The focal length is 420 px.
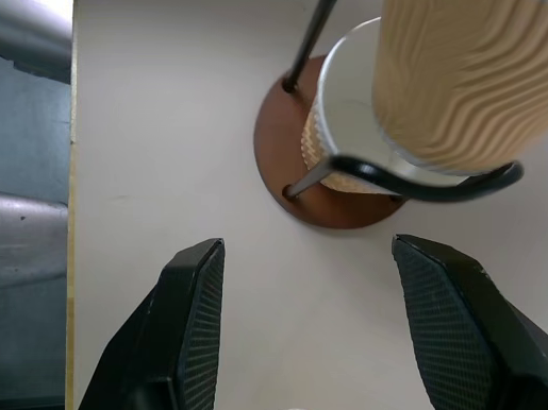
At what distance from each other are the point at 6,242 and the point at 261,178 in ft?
0.848

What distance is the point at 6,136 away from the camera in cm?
92.3

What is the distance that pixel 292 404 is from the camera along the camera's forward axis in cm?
24.4

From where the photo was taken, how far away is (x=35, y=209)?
1.280ft

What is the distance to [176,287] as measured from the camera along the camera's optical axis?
0.075 m

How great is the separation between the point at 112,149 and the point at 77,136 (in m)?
0.021

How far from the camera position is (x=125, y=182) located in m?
0.239

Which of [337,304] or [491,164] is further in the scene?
[337,304]

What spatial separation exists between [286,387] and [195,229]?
0.345 ft

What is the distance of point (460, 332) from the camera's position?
0.235 ft

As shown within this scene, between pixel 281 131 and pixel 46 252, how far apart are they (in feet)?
0.906

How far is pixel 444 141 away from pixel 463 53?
0.108ft

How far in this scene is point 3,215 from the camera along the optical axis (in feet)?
1.196

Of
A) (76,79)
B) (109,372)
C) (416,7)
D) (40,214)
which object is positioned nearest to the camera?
(109,372)

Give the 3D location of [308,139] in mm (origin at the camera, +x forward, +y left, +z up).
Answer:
(220, -18, 34)

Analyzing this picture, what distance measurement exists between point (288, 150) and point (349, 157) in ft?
0.356

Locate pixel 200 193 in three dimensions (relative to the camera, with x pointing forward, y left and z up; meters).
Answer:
(0.246, 0.043, 0.007)

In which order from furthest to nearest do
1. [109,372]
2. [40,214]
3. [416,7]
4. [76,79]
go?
[40,214] > [76,79] > [416,7] > [109,372]

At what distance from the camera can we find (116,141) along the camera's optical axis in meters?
0.239

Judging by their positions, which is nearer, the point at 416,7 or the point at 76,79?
the point at 416,7

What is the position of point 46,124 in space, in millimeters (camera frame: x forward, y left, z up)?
(942, 523, 185)

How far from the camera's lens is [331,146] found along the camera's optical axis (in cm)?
16.4

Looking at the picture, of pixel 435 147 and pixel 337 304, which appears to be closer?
pixel 435 147
